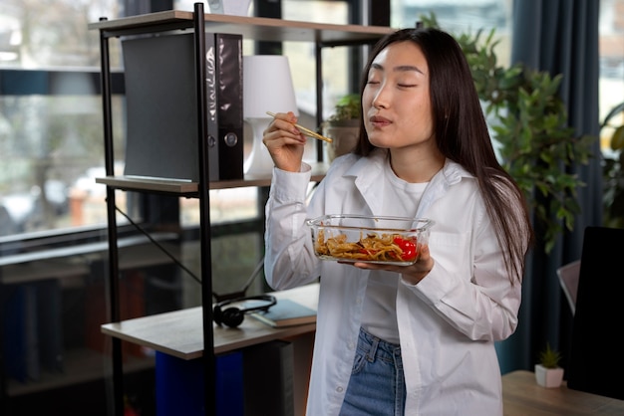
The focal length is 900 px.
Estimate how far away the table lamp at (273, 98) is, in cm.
217.4
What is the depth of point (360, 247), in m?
1.455
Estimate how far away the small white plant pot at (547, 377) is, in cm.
210.4
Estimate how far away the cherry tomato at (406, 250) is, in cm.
143.8
